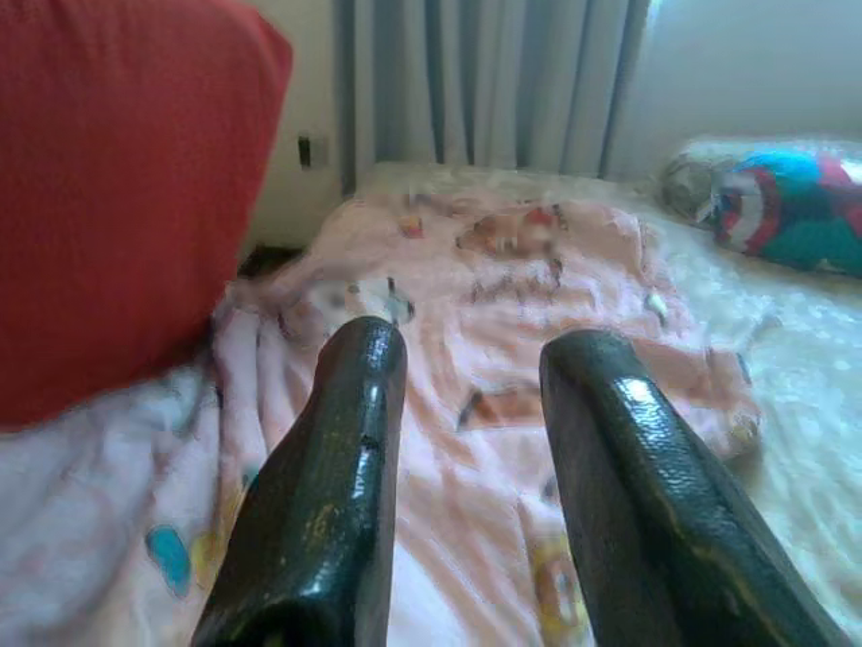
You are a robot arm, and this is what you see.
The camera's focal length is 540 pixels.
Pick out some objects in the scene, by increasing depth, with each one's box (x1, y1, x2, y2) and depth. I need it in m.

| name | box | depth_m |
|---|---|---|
| pink patterned blanket | [0, 194, 760, 646] | 0.366 |
| red pillow | [0, 0, 292, 423] | 0.404 |
| colorful pillow | [711, 151, 862, 276] | 0.907 |
| grey curtain | [338, 0, 646, 186] | 1.188 |

